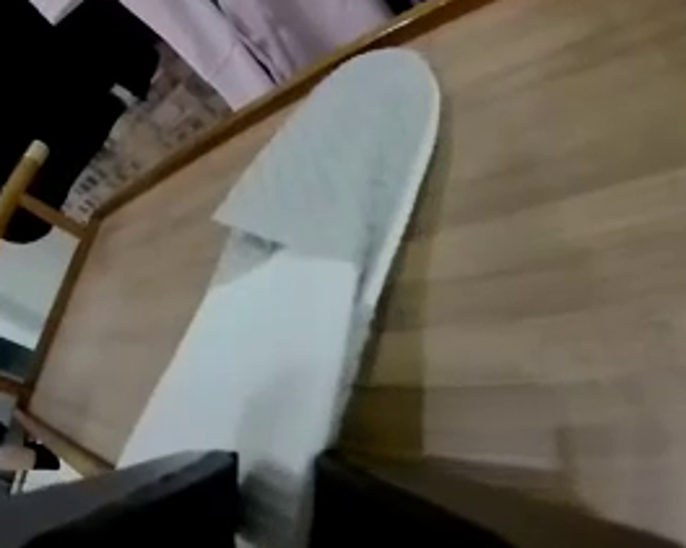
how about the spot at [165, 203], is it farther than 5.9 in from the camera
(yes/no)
Yes.

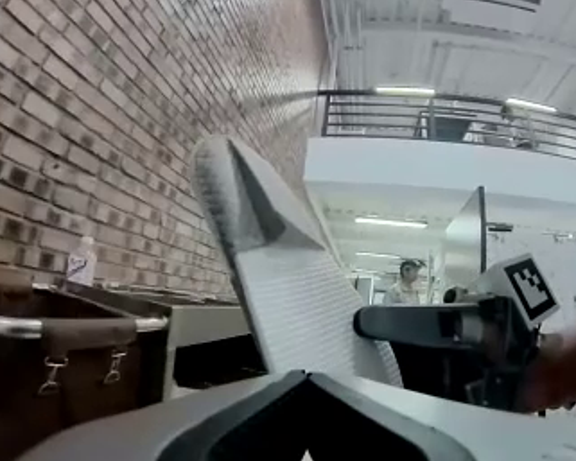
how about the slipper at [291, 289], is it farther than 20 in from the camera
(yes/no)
No.

